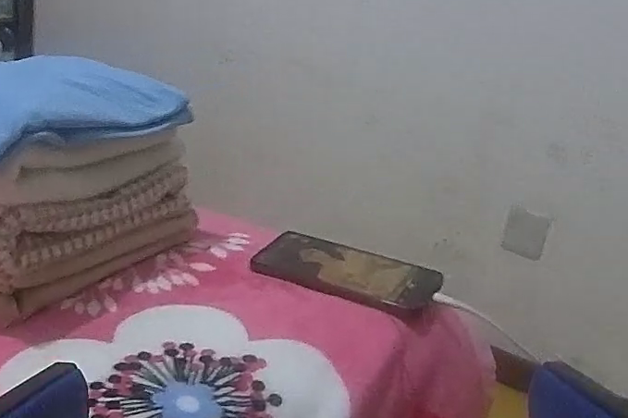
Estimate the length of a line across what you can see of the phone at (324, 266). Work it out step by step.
Physical size ≈ 15.8 cm
Opposite edges: (263, 249), (433, 296)
Apparent size = √((433 - 263)² + (296 - 249)²) = 176 px
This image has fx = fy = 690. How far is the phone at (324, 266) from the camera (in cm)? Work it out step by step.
Depth = focal length × physical size / apparent size = 690 × 15.8 / 176 = 61.9 cm
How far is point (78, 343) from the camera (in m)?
0.469
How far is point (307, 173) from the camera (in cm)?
153.0
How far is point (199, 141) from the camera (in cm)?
172.1
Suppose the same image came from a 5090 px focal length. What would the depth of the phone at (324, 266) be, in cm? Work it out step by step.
Depth = focal length × physical size / apparent size = 5090 × 15.8 / 176 = 456.9 cm
